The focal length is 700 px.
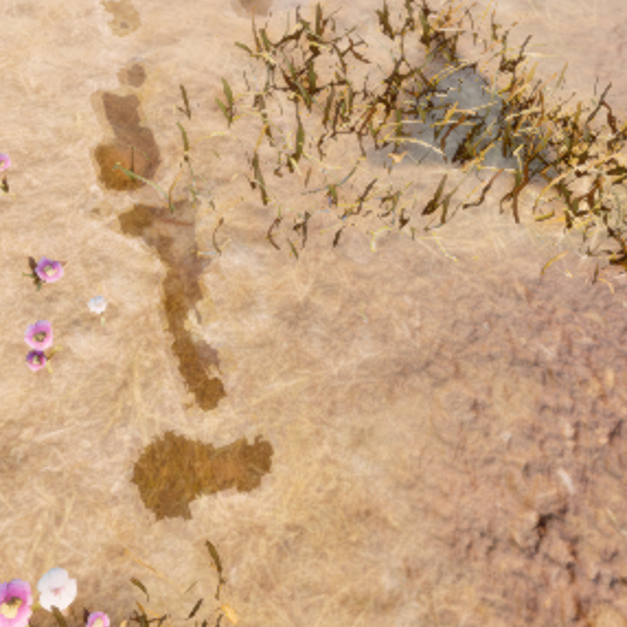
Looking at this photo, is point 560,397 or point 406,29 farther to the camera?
point 406,29

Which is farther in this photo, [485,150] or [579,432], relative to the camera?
[485,150]

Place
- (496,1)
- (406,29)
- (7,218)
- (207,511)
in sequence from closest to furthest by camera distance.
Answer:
(207,511) → (7,218) → (406,29) → (496,1)

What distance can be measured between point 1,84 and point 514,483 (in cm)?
386

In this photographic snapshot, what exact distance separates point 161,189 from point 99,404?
4.31 feet

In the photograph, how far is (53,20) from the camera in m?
4.69

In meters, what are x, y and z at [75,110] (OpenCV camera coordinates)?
(-1.55, -1.32, 4.30)

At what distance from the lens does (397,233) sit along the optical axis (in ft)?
14.0

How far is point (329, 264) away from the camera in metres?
4.07

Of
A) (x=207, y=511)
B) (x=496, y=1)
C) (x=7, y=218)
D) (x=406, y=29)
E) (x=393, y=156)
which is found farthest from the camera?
(x=496, y=1)

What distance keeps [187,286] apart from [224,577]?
156cm

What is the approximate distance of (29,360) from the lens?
3.19 m

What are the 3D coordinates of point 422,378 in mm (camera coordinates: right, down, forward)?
(550, 324, 3847)

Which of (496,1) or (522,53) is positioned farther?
(496,1)

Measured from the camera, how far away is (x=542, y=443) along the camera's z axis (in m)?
3.80

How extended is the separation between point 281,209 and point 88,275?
47.7 inches

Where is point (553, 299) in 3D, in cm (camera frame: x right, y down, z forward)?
(136, -10, 425)

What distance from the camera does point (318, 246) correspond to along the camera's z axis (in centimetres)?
412

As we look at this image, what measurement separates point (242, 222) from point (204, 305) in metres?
0.60

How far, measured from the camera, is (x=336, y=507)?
3.38 metres

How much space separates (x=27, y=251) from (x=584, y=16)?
183 inches

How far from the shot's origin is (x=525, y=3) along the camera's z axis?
5.66 metres

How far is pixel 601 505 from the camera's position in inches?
146
